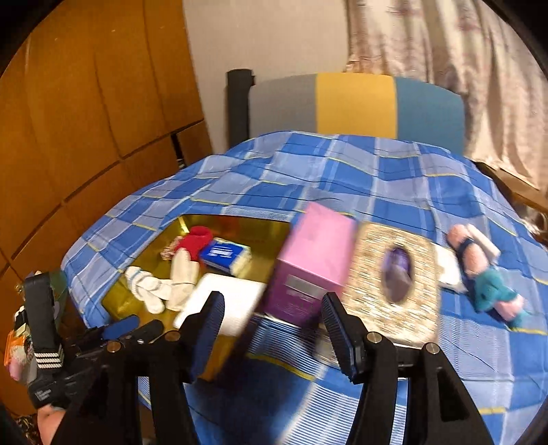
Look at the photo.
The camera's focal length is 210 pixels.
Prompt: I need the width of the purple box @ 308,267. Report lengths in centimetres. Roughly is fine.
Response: 6

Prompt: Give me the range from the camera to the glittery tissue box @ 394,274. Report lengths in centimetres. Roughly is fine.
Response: 19

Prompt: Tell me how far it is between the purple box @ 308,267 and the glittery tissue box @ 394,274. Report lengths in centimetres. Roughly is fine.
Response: 9

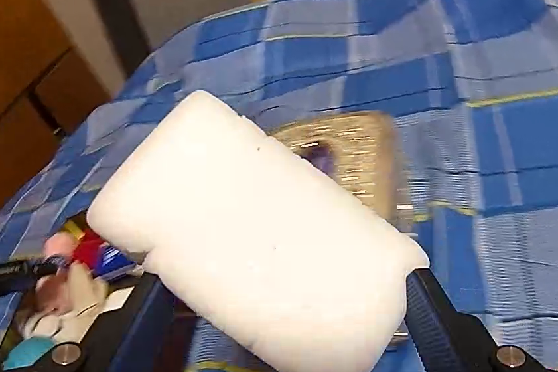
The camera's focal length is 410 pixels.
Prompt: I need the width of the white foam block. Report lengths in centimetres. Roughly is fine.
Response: 5

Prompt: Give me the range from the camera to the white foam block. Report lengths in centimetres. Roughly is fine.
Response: 11

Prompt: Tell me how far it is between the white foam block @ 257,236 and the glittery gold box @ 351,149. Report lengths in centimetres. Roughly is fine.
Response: 20

